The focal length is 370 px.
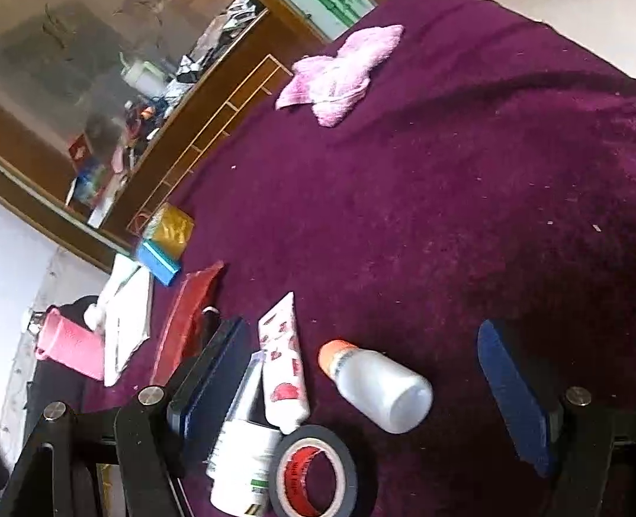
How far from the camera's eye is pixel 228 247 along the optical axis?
38.8 cm

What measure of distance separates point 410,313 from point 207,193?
451mm

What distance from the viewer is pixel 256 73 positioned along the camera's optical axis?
1024mm

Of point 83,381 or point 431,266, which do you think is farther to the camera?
point 83,381

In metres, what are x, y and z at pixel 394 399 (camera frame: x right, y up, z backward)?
(0.028, -0.055, -0.131)

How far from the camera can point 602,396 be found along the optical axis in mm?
92

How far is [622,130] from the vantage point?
11.5 cm

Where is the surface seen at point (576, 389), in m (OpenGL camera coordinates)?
(0.060, -0.033, -0.067)

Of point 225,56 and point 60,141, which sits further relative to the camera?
point 60,141

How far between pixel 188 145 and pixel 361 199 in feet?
3.56

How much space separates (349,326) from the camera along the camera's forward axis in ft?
0.68

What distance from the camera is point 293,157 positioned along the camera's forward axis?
376mm

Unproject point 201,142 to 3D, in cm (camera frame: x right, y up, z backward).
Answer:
(-40.7, 38.5, -115.9)

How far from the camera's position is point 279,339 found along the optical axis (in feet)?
0.76

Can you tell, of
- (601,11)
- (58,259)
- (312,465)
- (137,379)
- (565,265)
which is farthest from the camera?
(58,259)

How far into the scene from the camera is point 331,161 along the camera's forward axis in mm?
310

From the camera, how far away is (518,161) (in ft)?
0.54

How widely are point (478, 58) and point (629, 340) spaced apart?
215 mm

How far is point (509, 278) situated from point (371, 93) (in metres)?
0.24

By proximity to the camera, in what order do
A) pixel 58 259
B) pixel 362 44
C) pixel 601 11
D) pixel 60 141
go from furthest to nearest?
1. pixel 58 259
2. pixel 60 141
3. pixel 601 11
4. pixel 362 44

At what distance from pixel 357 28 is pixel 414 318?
0.45 m

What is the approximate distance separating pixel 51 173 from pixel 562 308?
6.069 ft
